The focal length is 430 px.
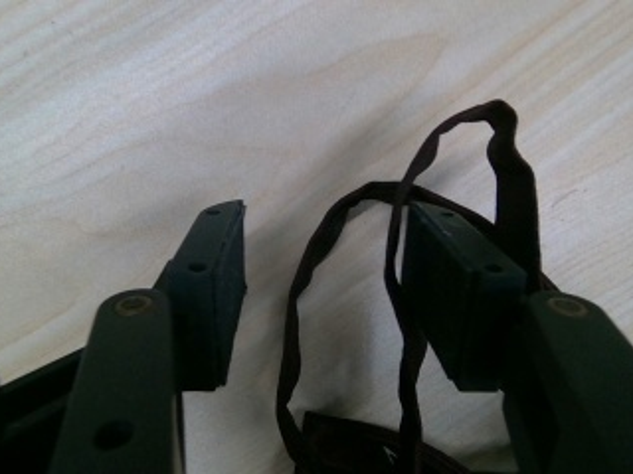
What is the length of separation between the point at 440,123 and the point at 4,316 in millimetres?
137

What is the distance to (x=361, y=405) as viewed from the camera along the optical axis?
0.424 feet

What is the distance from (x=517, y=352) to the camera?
2.90 inches

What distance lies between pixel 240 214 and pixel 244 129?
35 millimetres

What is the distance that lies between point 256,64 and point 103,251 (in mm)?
69

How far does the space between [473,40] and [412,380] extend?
0.102 meters

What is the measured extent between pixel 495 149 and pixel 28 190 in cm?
13.5

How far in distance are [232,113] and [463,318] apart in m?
0.083

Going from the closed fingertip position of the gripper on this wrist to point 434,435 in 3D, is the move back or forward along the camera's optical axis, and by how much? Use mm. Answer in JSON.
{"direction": "forward", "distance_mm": 20}

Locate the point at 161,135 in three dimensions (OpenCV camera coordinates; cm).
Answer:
(-4.4, -2.9, 11.9)

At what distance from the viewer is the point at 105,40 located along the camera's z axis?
4.56 inches

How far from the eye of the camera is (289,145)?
12.3 centimetres

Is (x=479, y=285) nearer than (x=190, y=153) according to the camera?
Yes

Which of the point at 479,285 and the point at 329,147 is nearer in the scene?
the point at 479,285

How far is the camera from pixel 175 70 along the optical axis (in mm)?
118

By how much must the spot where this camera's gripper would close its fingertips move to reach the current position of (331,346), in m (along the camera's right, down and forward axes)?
(0.000, 0.030, 0.015)

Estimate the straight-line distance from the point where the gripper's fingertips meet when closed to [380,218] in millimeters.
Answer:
22

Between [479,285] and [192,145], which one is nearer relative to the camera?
[479,285]

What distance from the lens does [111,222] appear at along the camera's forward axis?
118 mm

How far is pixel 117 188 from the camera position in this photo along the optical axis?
11.8 cm

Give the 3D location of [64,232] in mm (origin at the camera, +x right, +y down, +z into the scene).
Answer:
(-71, -1, 117)

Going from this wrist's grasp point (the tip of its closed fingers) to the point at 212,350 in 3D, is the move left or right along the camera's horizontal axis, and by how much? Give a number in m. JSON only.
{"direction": "left", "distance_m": 0.024}

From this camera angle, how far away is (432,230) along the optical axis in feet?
0.294

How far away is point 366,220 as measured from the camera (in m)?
0.127

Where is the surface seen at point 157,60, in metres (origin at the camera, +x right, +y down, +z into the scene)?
(-0.045, -0.050, 0.118)
